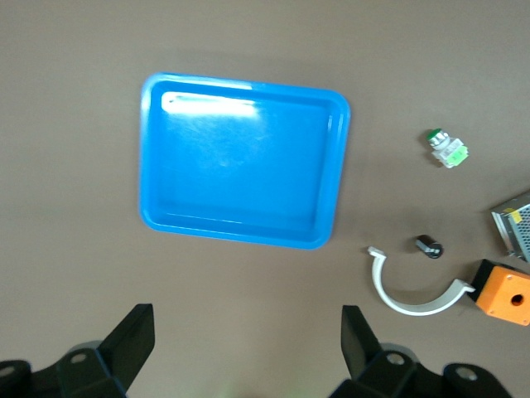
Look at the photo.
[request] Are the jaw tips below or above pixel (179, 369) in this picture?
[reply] Above.
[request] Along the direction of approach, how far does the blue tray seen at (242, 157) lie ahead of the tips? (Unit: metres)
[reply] Around 0.399 m.
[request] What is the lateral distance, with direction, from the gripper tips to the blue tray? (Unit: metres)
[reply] Left by 0.034 m.
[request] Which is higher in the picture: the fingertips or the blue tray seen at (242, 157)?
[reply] The blue tray seen at (242, 157).
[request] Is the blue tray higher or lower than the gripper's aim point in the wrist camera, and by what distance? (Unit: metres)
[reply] Up by 0.104 m.
